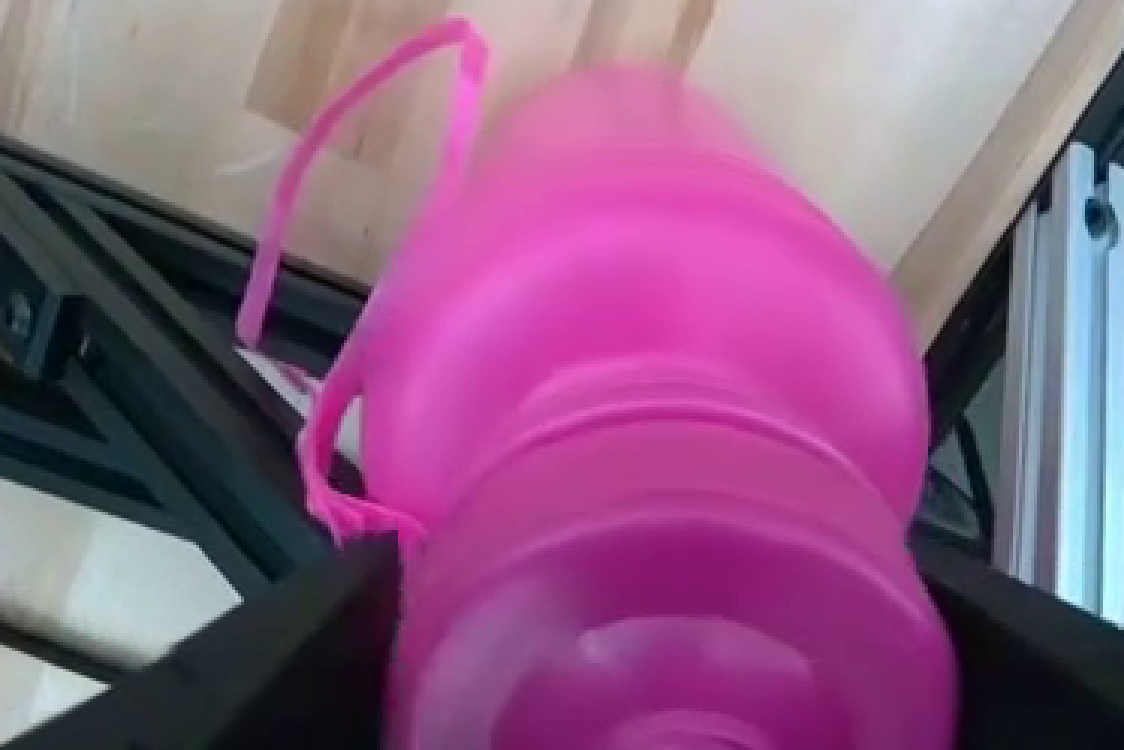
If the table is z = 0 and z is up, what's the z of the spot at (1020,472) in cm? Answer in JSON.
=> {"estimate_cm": 5.1}
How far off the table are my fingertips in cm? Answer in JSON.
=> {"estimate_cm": 14.7}
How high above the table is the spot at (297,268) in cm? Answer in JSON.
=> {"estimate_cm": 0.0}
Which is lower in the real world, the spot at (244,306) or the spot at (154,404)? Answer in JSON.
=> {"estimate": "spot at (244,306)"}
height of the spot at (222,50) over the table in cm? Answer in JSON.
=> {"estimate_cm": 0.0}
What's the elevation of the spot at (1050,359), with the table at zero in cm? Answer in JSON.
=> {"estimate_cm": 3.5}
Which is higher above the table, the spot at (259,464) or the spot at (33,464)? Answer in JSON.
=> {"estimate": "spot at (259,464)"}
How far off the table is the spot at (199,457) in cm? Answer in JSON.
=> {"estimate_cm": 9.2}
